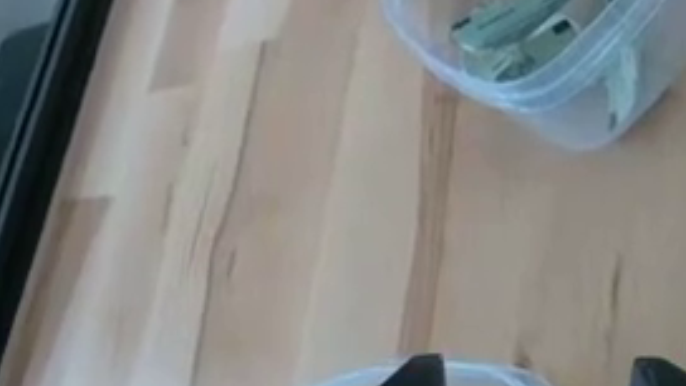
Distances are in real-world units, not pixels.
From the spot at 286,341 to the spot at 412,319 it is 5.5 cm.
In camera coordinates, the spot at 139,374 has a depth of 34.6 cm.
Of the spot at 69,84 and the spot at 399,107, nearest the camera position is the spot at 399,107.
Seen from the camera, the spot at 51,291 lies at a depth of 40.8 cm.
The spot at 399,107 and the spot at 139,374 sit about 15.3 cm from each other.
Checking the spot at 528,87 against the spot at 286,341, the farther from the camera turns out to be the spot at 286,341.
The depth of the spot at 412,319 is 27.3 cm.
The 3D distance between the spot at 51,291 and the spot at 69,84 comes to 11.5 cm.
